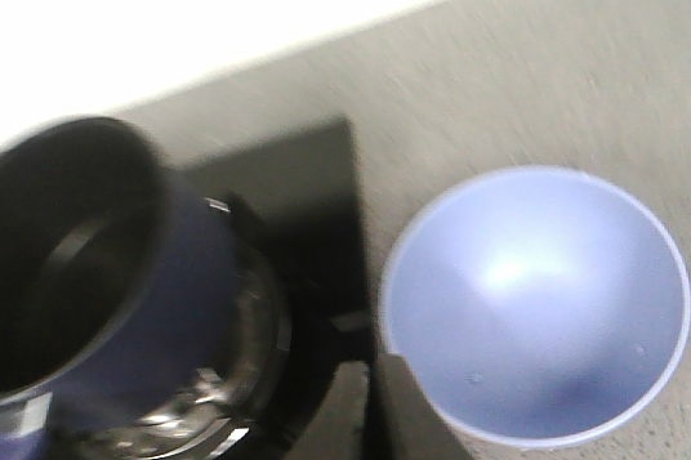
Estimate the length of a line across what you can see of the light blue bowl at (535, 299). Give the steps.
Real size ~ 15.3 cm
Edge pixels: (449, 192), (630, 418)
Size in pixels = sqrt((630 - 449)**2 + (418 - 192)**2) = 290 px
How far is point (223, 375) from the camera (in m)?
0.409
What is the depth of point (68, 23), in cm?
52.6
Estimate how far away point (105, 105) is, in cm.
60.8
